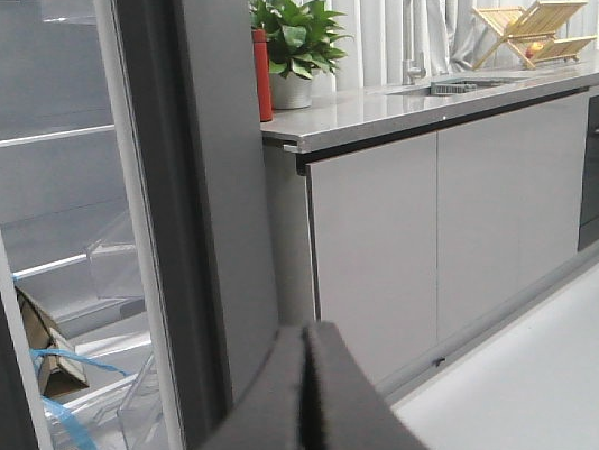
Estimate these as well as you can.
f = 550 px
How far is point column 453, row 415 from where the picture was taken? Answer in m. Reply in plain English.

Approximately 1.54 metres.

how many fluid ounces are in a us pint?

there are 16 fluid ounces in a us pint.

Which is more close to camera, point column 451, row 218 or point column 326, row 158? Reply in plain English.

That would be point column 326, row 158.

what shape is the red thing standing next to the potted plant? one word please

cylinder

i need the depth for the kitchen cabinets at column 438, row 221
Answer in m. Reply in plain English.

It's about 1.70 metres away.

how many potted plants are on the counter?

there is one potted plant on the counter.

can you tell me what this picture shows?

it shows a tilted view of a kitchen-like area with pale cabinets under a grey countertop, a leafy potted plant, a sink with a tap, and an open shelving unit on the left.

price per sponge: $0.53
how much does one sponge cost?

one sponge costs $0.53.

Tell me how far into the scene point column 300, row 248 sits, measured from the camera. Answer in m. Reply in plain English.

Approximately 1.35 metres.

